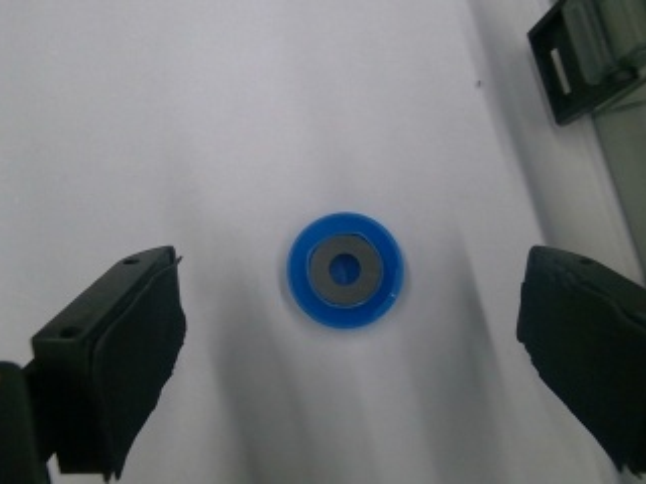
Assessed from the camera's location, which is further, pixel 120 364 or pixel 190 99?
pixel 190 99

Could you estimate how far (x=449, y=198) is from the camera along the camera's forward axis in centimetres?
12.0

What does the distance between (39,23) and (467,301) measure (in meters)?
0.149

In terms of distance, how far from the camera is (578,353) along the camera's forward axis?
7.5cm

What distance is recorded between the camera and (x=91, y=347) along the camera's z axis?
2.35 inches

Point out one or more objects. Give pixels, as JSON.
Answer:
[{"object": "small blue ring", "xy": [346, 269]}]

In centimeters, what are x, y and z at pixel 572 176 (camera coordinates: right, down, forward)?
(6.7, -1.8, 12.0)

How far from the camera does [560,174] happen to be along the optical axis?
12.0cm

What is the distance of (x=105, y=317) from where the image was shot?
0.065 meters

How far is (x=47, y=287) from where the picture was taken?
0.392ft

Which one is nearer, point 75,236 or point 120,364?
point 120,364

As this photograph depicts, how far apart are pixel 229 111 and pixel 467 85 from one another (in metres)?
0.067

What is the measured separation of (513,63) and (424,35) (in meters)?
0.026

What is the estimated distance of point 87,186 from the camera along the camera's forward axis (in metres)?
0.123

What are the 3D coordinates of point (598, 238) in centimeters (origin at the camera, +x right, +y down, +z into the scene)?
(7.3, -0.1, 11.8)

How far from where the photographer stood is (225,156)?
12.3 cm

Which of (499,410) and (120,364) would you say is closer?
(120,364)

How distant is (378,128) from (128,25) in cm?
8.1
